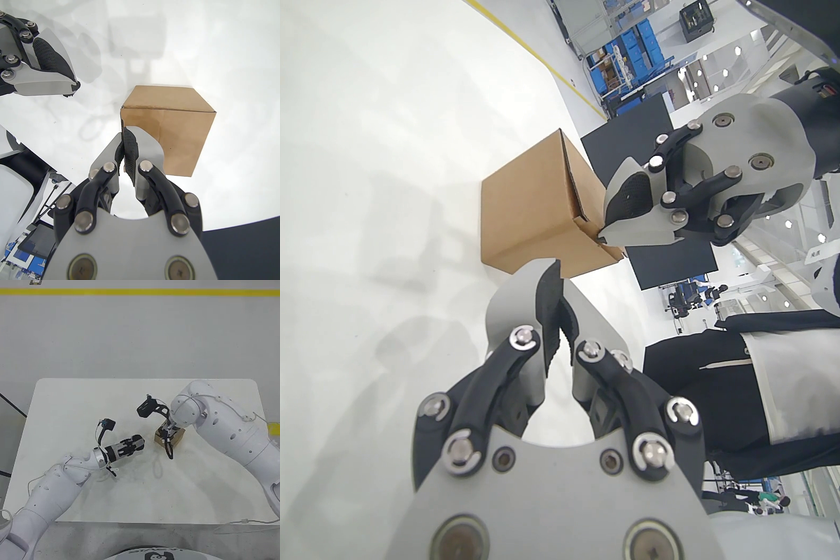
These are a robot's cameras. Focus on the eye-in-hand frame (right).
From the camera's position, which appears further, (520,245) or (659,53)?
(659,53)

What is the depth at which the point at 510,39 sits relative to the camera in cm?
37.7

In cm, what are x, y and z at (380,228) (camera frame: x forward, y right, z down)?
(13.4, -9.8, -2.8)

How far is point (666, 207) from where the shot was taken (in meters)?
0.15

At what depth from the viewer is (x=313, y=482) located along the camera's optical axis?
81 mm

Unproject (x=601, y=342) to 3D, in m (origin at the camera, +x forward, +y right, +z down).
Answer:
(0.091, 0.015, 0.022)

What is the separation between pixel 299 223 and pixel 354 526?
127 millimetres

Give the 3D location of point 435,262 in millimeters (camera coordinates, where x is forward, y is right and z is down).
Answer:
(159, -79, -11)

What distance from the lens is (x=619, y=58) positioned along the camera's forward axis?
18.296ft

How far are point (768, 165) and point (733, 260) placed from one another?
7753mm

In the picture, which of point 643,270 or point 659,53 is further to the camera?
point 659,53

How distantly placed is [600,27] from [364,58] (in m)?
6.54

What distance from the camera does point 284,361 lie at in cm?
8.6

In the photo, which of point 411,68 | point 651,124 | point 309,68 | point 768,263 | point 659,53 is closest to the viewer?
point 309,68

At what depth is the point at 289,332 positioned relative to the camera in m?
0.09

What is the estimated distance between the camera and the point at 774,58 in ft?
18.77

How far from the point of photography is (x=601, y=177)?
1071 mm

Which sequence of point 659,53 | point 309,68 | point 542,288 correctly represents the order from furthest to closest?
1. point 659,53
2. point 309,68
3. point 542,288

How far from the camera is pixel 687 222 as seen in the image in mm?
150

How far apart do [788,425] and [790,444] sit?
4.7cm

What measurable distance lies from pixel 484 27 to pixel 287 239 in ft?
1.27

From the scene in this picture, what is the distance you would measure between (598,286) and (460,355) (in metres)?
0.27

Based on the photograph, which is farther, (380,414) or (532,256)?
(532,256)
